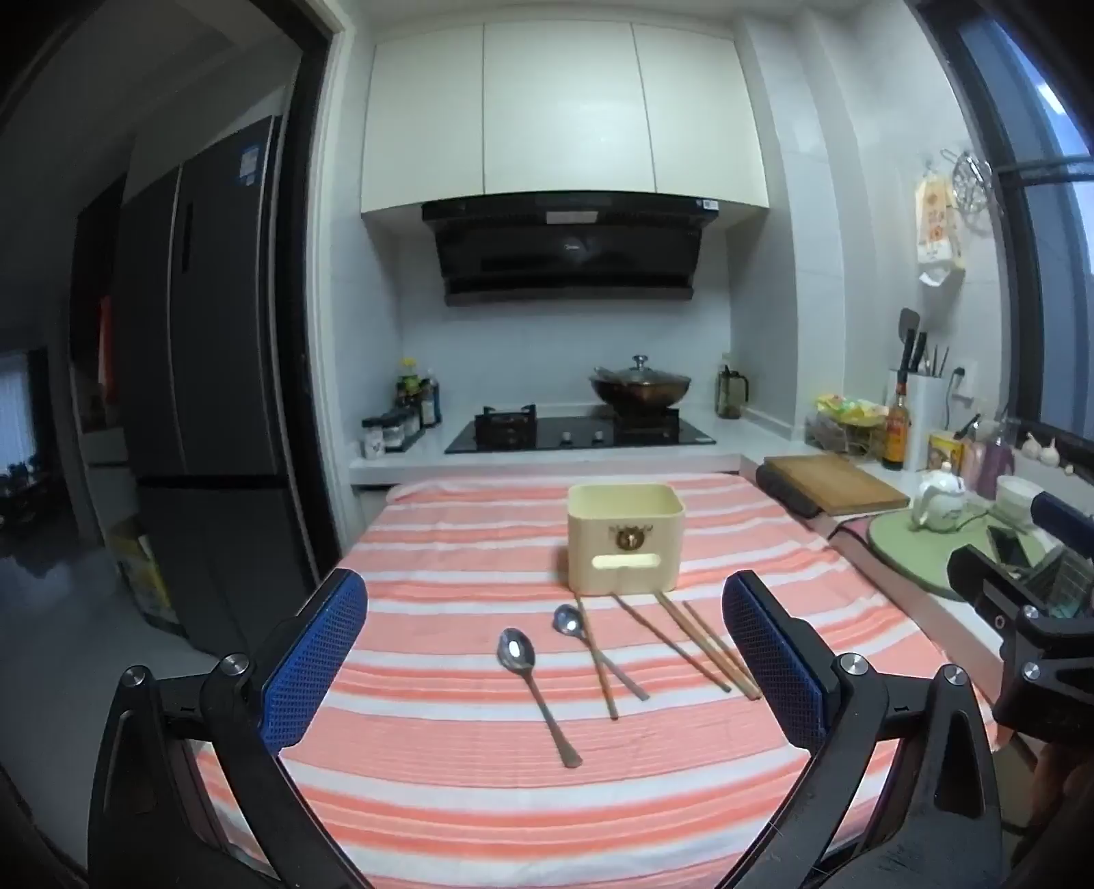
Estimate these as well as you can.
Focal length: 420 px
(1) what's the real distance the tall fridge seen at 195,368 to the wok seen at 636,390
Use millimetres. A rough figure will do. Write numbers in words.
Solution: one thousand two hundred ninety-one millimetres
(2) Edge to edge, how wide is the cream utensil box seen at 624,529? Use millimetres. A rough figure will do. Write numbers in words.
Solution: one hundred fifty-five millimetres
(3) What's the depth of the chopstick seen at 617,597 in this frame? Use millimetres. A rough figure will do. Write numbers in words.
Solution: five hundred fifty-seven millimetres
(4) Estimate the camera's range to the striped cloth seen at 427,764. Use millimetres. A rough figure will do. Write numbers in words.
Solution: two hundred ninety-seven millimetres
